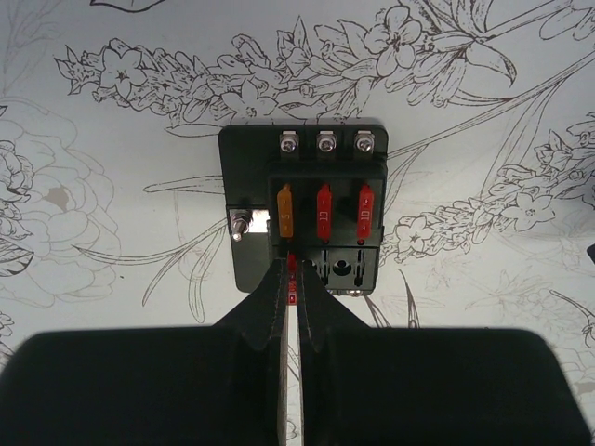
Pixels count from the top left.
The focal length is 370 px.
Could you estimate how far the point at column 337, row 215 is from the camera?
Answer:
Its depth is about 5.9 in.
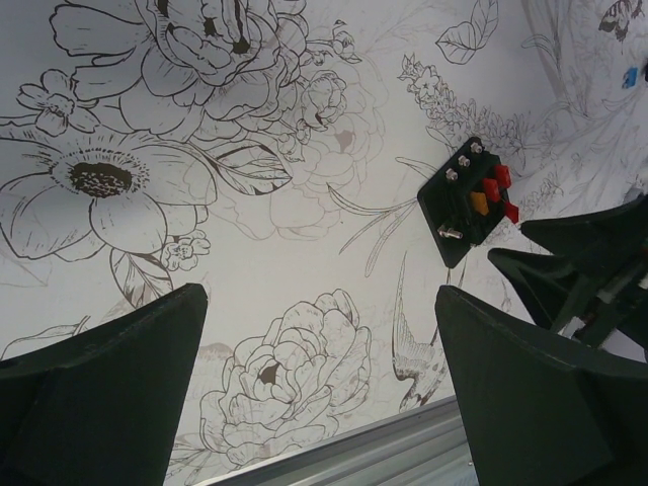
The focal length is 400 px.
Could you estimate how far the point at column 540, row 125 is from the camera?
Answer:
Its depth is about 13.8 in.
